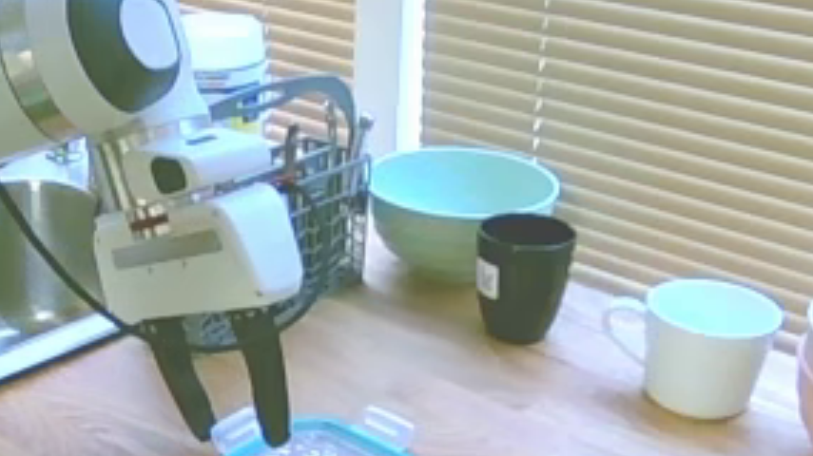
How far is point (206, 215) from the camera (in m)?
0.700
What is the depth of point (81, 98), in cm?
62.5
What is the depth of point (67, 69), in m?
0.614
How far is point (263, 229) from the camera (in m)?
0.689
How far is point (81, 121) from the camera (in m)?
0.642
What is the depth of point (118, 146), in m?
0.714
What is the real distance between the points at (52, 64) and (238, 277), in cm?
17.1
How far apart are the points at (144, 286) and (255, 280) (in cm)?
13.6
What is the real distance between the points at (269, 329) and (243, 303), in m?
0.029
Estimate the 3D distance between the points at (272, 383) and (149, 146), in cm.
17.4
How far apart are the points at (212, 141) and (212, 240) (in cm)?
6.3
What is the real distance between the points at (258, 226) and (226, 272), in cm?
4.0
